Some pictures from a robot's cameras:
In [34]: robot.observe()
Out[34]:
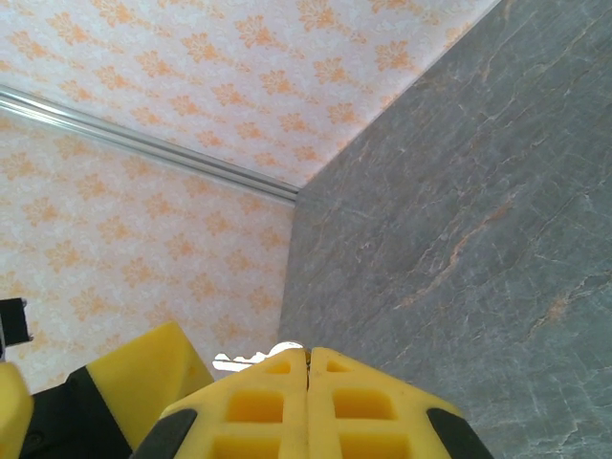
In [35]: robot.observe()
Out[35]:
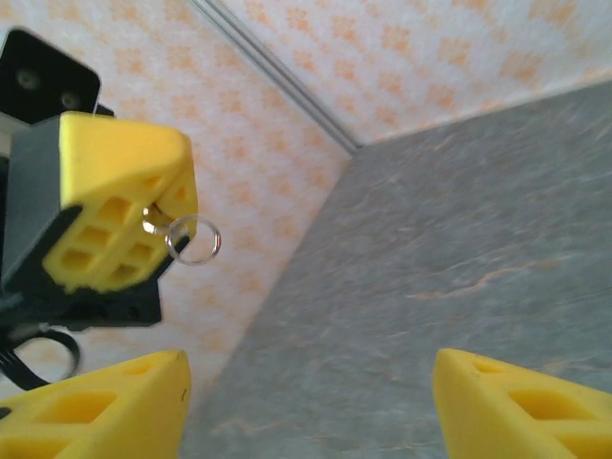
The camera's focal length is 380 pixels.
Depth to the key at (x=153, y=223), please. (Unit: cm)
12.8 cm

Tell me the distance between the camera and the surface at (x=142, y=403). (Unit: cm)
7.1 cm

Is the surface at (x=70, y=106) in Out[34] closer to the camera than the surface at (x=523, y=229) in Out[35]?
nope

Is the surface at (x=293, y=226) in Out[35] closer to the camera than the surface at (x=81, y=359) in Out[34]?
nope

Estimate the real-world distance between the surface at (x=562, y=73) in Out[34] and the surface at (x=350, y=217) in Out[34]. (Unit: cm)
33.4 cm

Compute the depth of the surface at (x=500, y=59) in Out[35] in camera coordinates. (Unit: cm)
51.9 cm

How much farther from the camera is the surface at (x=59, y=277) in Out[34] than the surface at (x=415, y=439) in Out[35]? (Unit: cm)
29.1 cm

